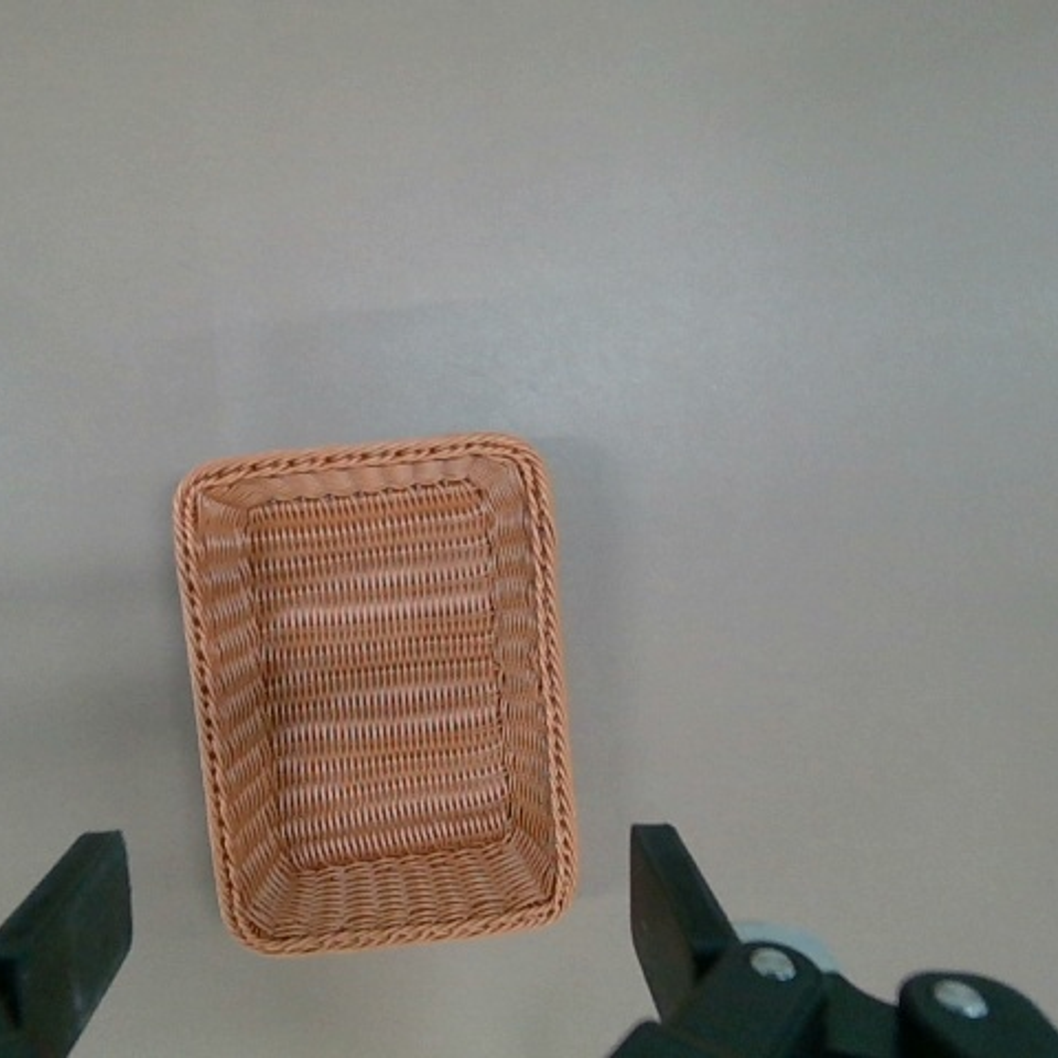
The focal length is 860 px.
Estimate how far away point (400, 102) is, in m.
0.584
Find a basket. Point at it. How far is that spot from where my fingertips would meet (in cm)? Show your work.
Where the fingertips would meet: at (381, 843), depth ~ 16.4 cm
Basket: at (371, 618), depth ~ 61.5 cm
Forward = object depth - fingertip depth = 61.5 - 16.4 = 45.1 cm
Right of the fingertips ~ -3.7 cm
Down from the fingertips ~ 0.2 cm
Distance = sqrt(forward**2 + right**2 + down**2) = sqrt(45.1**2 + (-3.7)**2 + 0.2**2) = 45.3 cm
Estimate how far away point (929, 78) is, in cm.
59.1
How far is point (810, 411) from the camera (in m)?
0.612
